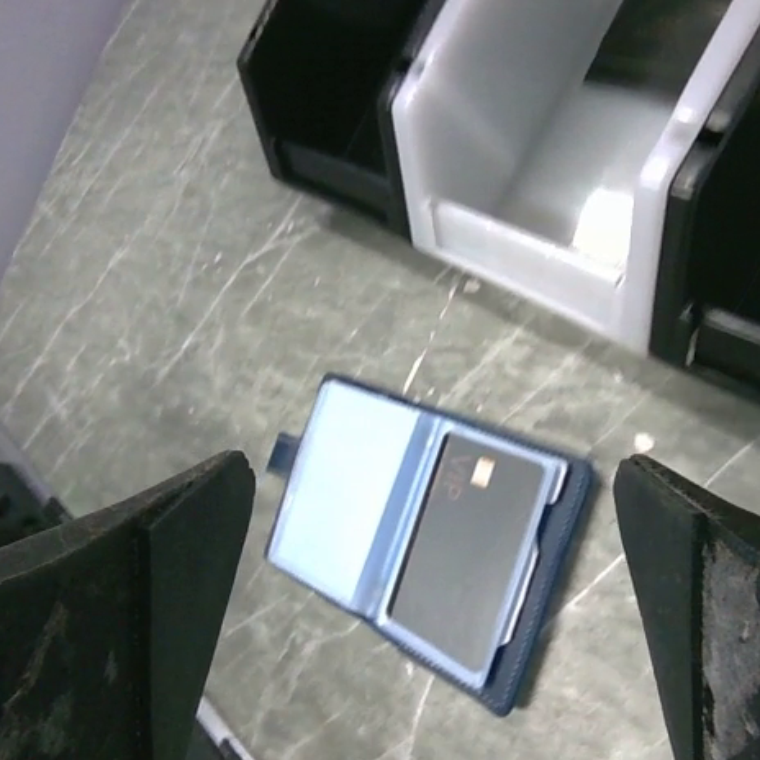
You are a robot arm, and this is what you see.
hey, is the card holder at <425, 520> to the right of the gripper right now?
=> No
If the thin credit card at <454, 590> marks the destination, how far should the card holder at <425, 520> travel left/right, up/down and forward/back as the camera sees it?
=> Right: 1.3 cm; down: 2.6 cm; back: 1.5 cm
